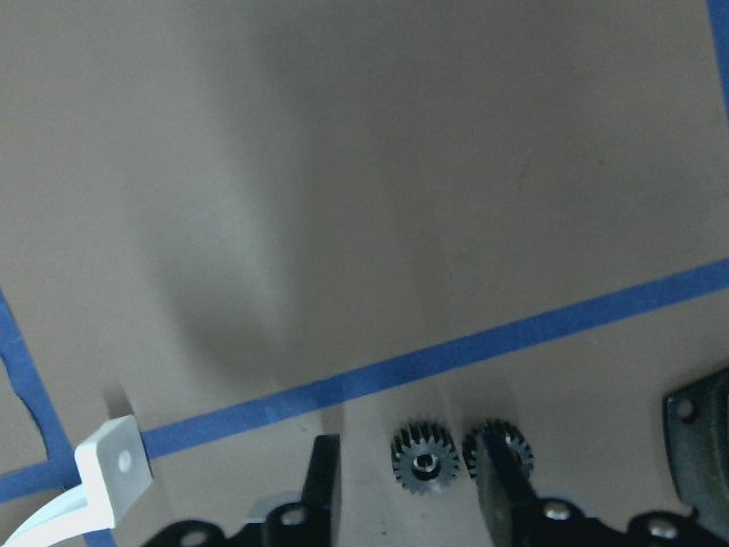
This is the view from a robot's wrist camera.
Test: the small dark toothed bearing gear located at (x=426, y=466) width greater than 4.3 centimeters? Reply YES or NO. NO
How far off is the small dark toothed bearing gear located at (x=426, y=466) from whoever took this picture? Around 179 millimeters
